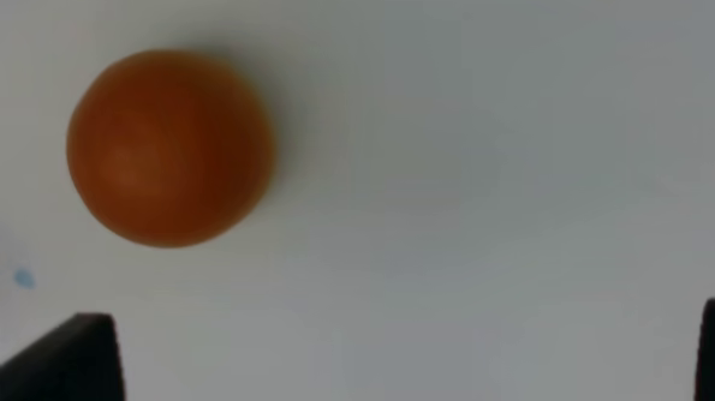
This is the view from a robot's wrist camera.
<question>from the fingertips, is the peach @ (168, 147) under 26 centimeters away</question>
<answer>yes</answer>
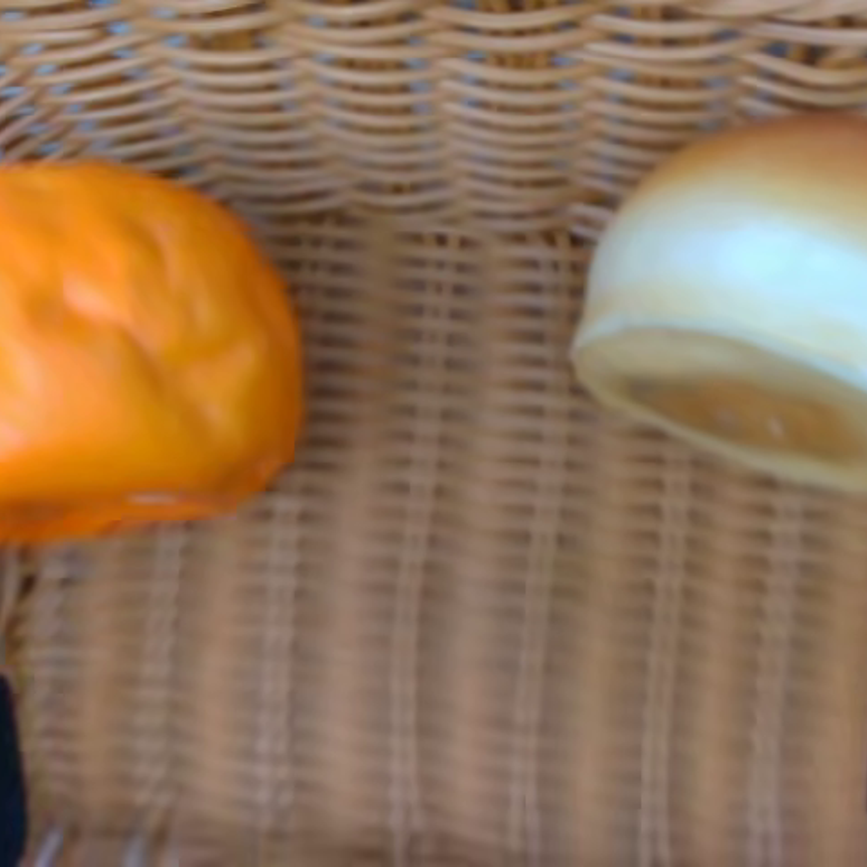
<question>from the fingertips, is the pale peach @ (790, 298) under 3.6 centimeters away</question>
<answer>no</answer>
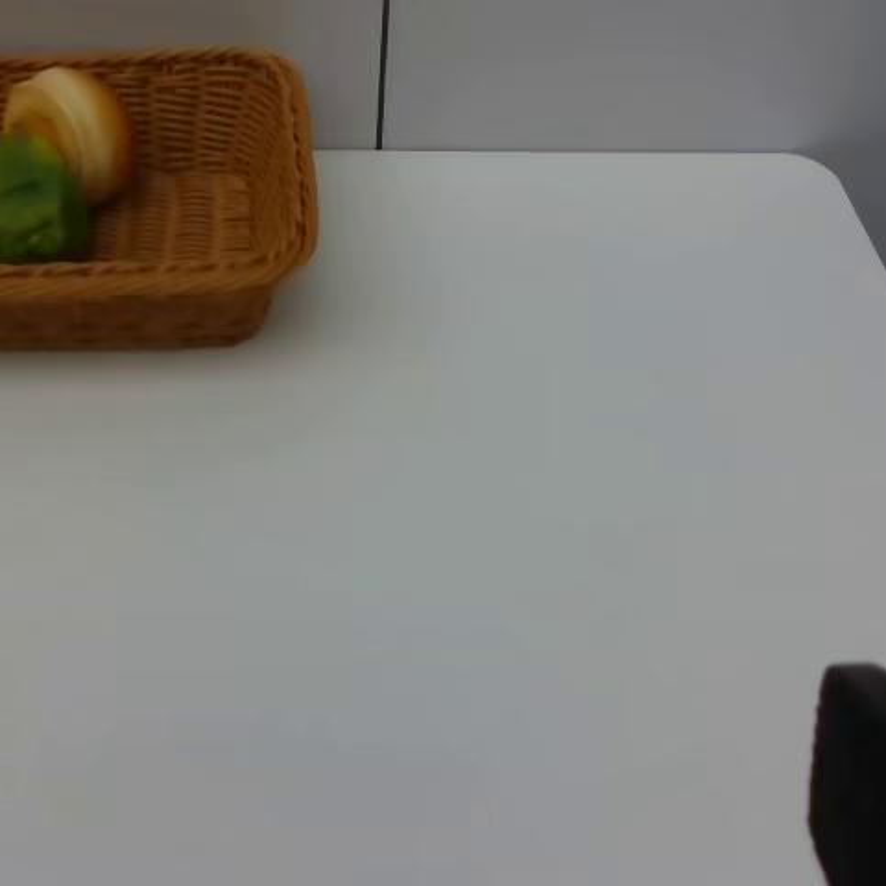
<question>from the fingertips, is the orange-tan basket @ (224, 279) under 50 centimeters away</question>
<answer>yes</answer>
